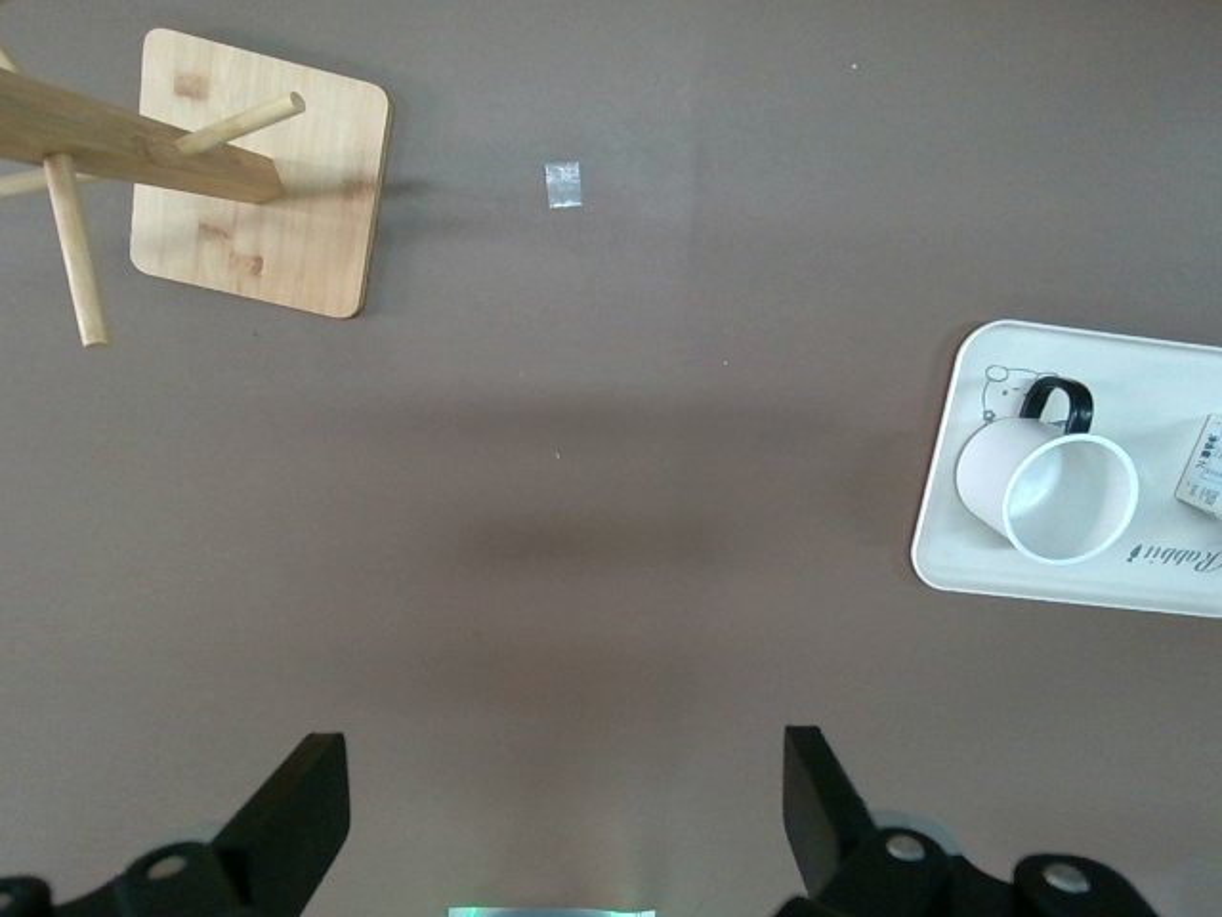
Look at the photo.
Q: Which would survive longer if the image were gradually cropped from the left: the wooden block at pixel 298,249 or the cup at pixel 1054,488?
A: the cup
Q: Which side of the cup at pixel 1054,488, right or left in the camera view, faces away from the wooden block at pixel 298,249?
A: right
